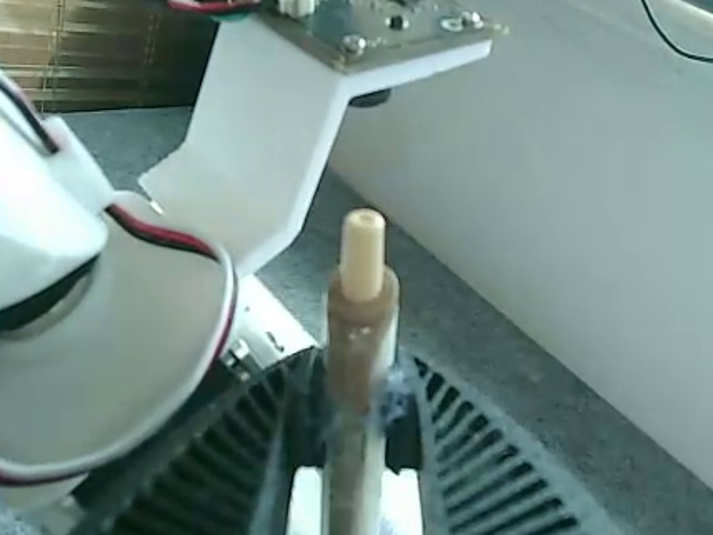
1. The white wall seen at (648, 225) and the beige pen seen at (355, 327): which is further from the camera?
white wall
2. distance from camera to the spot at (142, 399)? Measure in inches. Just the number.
4.5
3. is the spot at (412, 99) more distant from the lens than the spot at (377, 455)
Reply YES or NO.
YES
